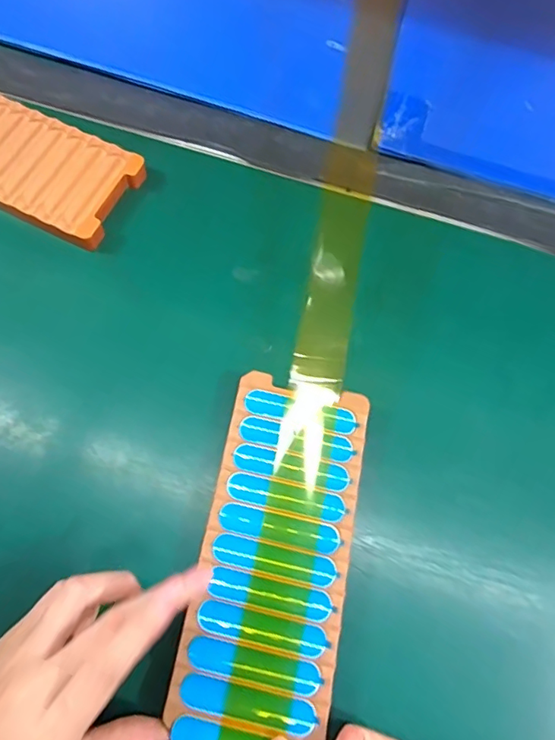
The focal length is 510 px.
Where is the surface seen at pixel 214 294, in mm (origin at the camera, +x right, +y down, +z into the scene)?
(-42, -49, 324)

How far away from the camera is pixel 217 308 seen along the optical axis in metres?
0.32

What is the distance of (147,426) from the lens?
29.5 centimetres

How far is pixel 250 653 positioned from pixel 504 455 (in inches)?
7.27

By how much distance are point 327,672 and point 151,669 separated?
8.6cm

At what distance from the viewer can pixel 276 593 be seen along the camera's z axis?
259mm

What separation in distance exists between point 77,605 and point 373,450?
0.18 meters

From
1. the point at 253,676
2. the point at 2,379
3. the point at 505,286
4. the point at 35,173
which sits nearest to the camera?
the point at 253,676

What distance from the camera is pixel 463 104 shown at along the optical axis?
40.2cm

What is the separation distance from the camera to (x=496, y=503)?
312 mm

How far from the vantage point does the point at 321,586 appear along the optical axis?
264 mm

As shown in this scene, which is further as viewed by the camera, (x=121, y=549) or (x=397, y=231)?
(x=397, y=231)

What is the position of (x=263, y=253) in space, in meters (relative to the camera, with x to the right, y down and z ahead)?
(-0.011, -0.078, 0.335)

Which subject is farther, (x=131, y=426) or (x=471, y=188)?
(x=471, y=188)

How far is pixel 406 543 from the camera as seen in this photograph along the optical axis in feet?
0.96

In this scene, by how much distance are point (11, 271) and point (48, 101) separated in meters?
0.15

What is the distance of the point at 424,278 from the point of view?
35.1 centimetres

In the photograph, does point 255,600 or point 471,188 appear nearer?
point 255,600

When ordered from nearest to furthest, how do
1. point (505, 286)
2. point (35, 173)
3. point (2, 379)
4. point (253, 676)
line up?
point (253, 676)
point (2, 379)
point (35, 173)
point (505, 286)

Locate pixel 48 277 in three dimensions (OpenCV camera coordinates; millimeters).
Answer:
(-144, -59, 308)

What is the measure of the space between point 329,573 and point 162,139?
0.31m

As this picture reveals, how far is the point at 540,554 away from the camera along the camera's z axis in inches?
11.99

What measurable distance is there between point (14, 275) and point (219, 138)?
176 millimetres
